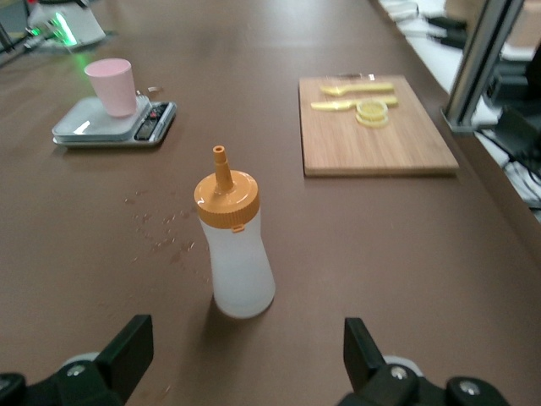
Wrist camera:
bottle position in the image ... (237, 246)
